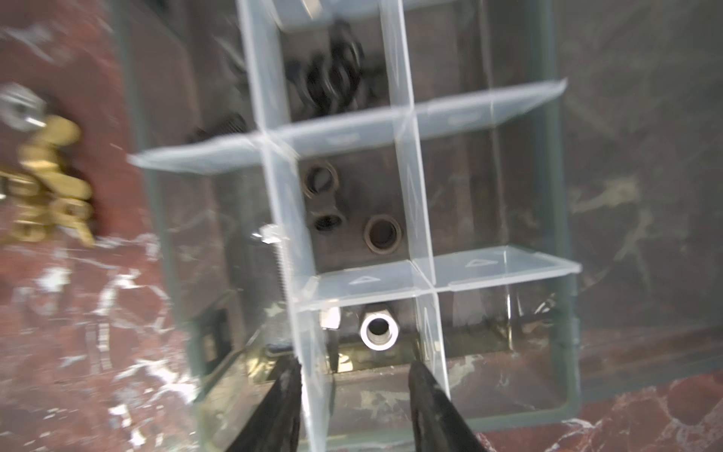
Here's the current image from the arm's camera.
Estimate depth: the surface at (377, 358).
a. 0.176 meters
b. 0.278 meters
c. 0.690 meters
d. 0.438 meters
a
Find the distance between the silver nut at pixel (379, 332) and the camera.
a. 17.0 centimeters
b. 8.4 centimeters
a
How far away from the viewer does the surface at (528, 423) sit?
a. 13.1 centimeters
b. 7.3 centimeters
a
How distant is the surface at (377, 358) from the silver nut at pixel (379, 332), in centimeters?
2.0 centimeters.
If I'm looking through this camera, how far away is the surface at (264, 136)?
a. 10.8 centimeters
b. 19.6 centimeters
a
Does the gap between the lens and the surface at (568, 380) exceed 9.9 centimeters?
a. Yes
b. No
a
